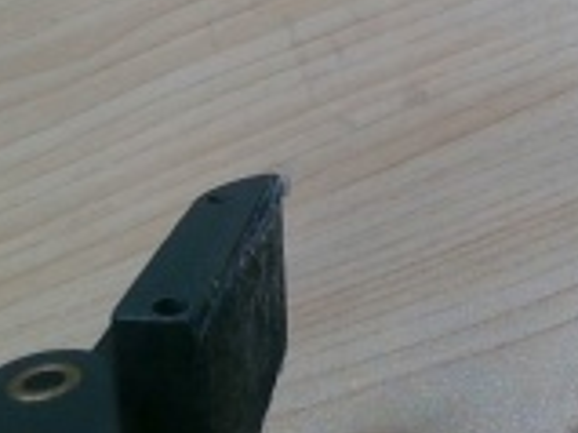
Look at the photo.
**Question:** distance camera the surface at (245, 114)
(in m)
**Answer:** Somewhere near 0.184 m.

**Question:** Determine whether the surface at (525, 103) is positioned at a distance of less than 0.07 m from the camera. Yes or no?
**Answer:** No.

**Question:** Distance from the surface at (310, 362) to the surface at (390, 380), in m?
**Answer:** 0.015 m or so.

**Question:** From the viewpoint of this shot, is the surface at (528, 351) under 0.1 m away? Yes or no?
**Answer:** No.

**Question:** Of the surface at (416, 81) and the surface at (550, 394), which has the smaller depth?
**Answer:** The surface at (550, 394), it seems.

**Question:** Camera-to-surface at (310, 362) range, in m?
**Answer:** 0.144 m from the camera.

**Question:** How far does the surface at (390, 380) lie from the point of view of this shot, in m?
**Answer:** That's 0.137 m.

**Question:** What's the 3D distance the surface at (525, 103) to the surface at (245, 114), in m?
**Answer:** Just about 0.063 m.

